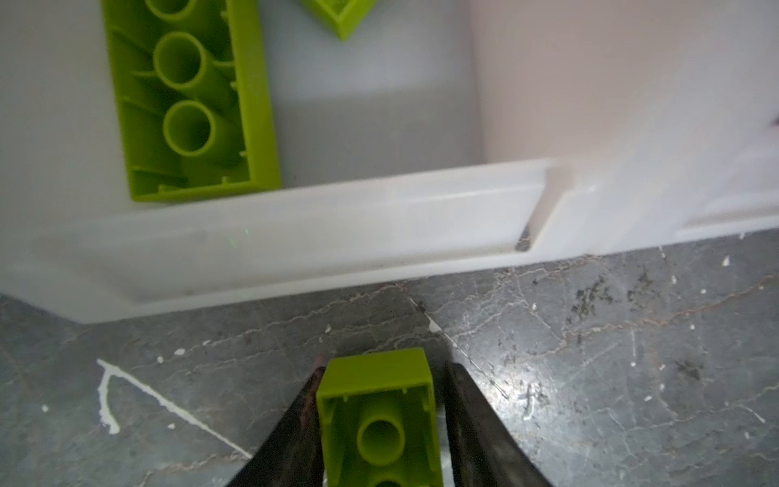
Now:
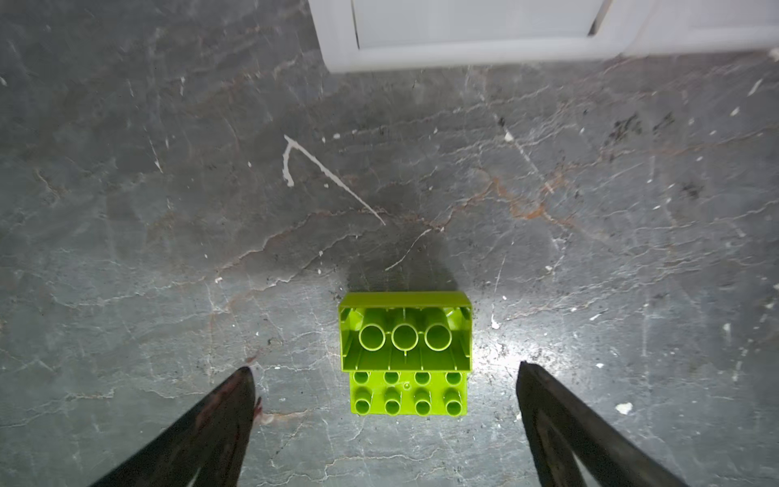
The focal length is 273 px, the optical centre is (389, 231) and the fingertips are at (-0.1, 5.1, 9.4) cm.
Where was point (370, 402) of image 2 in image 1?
out of view
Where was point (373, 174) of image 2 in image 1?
[243, 402]
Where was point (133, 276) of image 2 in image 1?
out of view
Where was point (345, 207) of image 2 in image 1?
[204, 455]
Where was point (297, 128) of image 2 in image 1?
[117, 347]
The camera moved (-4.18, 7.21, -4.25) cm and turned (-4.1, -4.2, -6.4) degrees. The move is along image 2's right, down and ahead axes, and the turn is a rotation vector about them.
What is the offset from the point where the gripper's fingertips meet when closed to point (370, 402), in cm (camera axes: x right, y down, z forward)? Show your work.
Same point in image 1: out of view, so can't triangulate
Depth by eye ≈ 14.5 cm
Right of the camera ≈ -1.0 cm
Down from the camera ≈ 8.5 cm
Offset = (right, down, depth) - fingertips = (-1.0, 8.5, 14.5) - (-0.1, 5.1, 9.4) = (-0.9, 3.4, 5.1) cm
Would the fingertips close on that exact spot? no
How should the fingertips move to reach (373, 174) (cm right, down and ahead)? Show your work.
Same point in image 1: (243, 402)
Lens distortion: small
Without the rotation = (243, 402) rotated by (4.1, 4.2, 6.4) degrees = (257, 356)
Parallax in y = 356 - 174 = 182 px
Pixels from centre = 356 - 231 = 125 px
Depth = (focal length × move down - pixels from centre × move ahead) / parallax = (273 × 7.21 - 125 × (-4.25)) / 182 = (1968.33 - (-531.25)) / 182 = 2499.58 / 182 = 13.7 cm
Right of the camera ≈ -0.8 cm
Down from the camera ≈ -2.7 cm
Offset = (right, down, depth) - fingertips = (-0.8, -2.7, 13.7) - (-0.1, 5.1, 9.4) = (-0.7, -7.8, 4.3) cm
Would the fingertips close on that exact spot? no
